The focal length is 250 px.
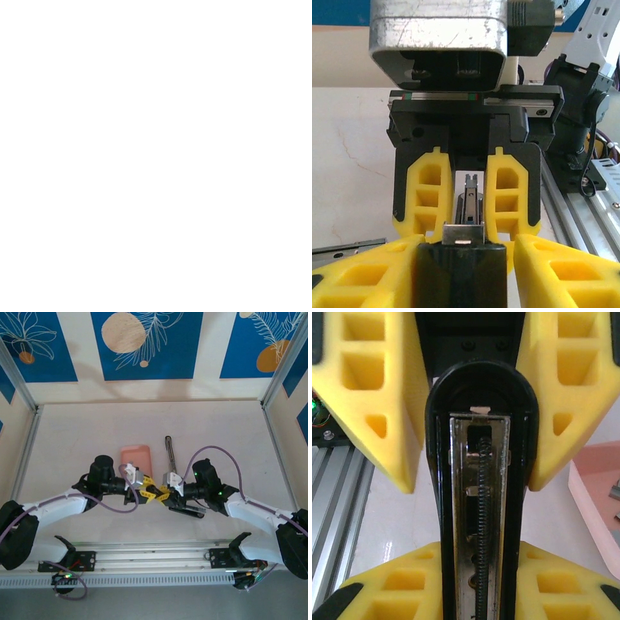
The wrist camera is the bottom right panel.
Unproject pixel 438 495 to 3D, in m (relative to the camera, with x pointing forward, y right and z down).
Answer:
(0.064, -0.007, 0.007)

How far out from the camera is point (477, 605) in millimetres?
68

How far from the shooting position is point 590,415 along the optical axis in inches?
2.40

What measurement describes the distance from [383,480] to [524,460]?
265mm

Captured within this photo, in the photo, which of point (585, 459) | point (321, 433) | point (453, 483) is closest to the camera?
point (453, 483)

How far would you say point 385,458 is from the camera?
61 millimetres

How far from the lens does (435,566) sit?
7.1 centimetres

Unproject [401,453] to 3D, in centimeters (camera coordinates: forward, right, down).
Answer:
(6.2, -1.6, -0.3)

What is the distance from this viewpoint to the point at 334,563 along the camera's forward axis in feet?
0.79

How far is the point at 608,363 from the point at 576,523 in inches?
8.37

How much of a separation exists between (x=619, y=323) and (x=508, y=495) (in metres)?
0.05

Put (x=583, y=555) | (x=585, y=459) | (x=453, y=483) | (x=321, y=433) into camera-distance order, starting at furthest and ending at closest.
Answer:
1. (x=321, y=433)
2. (x=585, y=459)
3. (x=583, y=555)
4. (x=453, y=483)

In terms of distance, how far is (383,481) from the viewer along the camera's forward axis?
0.983 ft

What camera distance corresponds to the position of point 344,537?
25.9 cm

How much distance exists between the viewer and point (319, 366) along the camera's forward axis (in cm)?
6.4

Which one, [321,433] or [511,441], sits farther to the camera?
[321,433]

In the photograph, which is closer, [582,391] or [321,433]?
[582,391]

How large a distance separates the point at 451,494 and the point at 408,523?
211 mm

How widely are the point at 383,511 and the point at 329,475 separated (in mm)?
97

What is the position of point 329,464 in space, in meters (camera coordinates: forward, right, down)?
(0.328, -0.174, -0.002)

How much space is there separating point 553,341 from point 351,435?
5.7cm

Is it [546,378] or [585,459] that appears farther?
[585,459]

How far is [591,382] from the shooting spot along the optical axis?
0.07 meters
